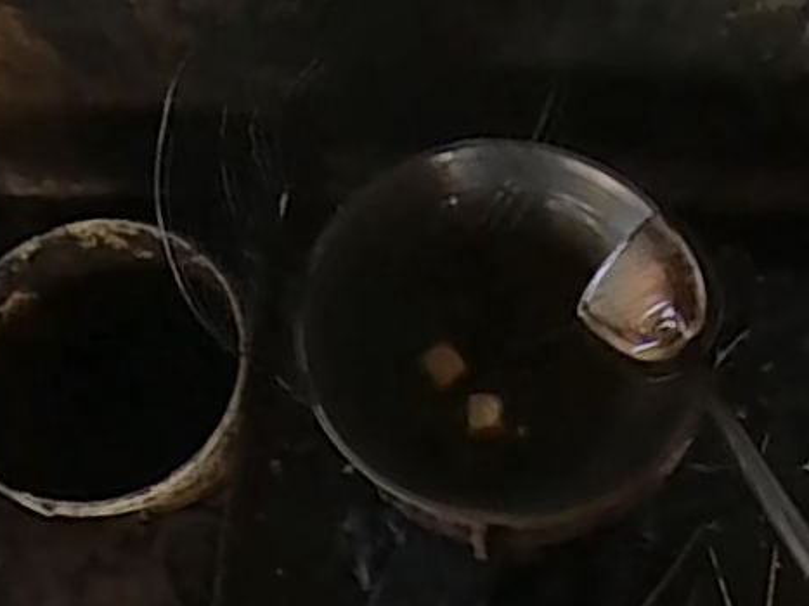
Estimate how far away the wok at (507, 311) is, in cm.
75.2
